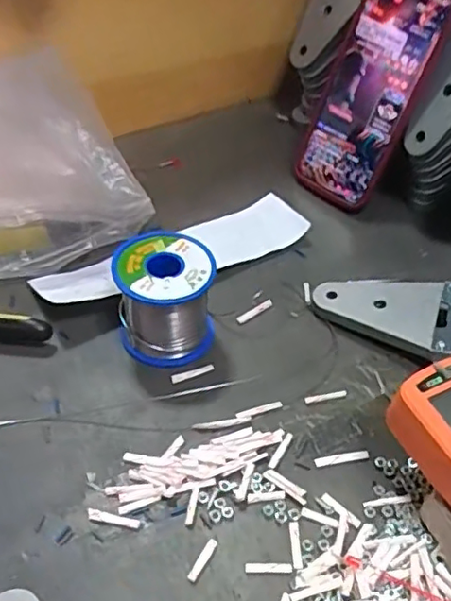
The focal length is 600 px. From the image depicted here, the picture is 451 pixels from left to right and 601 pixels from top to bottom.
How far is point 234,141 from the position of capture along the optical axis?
62.5 centimetres

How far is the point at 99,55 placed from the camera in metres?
0.577

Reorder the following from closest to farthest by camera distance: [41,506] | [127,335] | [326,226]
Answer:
[41,506]
[127,335]
[326,226]

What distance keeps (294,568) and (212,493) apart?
0.066m

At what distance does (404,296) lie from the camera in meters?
0.451

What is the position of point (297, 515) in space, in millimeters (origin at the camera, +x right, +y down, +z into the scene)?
(43, 129, 334)

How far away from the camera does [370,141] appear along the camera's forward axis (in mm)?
535

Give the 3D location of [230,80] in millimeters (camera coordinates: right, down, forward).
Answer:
(7, -213, 667)

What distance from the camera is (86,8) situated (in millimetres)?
543

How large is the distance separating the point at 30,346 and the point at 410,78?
0.362m

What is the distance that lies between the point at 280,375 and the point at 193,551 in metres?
0.144

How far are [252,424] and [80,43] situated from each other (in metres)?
0.367

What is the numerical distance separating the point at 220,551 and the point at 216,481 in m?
0.044

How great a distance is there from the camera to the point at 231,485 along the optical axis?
34.5 centimetres

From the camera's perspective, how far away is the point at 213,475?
0.350m

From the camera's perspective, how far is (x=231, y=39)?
2.144ft

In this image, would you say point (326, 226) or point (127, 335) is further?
point (326, 226)

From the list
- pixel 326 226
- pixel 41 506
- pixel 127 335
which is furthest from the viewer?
pixel 326 226

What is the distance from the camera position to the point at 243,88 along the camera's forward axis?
67.9cm

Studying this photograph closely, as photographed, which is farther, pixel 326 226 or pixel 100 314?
pixel 326 226

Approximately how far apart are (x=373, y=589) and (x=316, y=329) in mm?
204

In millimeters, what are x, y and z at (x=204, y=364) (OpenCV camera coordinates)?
(-14, 49, 419)
